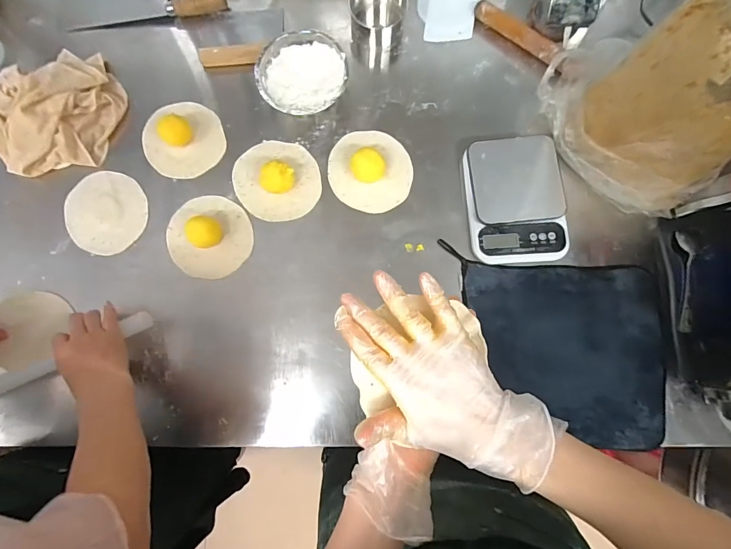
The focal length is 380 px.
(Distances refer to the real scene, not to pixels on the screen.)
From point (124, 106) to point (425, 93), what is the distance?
1.693 ft

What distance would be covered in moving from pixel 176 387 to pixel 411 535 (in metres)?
0.439

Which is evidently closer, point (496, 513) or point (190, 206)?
point (496, 513)

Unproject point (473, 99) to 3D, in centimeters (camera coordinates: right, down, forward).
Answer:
(18.7, -30.2, 65.0)

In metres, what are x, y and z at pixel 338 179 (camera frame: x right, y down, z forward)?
(-0.046, -0.158, 0.626)

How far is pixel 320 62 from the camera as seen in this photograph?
647mm

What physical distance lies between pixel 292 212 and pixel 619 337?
1.802ft

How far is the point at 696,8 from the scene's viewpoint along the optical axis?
1.391 ft

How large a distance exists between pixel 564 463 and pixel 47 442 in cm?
87.3

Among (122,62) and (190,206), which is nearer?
(190,206)

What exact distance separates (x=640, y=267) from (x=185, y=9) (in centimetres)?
87.4

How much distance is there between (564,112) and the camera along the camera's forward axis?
575 mm

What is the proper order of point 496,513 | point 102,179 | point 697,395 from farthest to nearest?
1. point 102,179
2. point 697,395
3. point 496,513

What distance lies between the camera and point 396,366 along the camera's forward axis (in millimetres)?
302

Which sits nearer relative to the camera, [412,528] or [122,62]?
[412,528]

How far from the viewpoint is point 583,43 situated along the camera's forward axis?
781mm

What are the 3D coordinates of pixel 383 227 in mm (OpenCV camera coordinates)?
(29, -76, 614)

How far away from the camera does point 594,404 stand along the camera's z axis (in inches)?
22.16

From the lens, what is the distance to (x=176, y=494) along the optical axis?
0.608 meters

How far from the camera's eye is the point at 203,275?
59.2cm

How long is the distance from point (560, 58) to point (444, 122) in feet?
0.631

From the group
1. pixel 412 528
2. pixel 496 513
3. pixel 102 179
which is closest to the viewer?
pixel 412 528

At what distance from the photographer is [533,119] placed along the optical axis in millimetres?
643
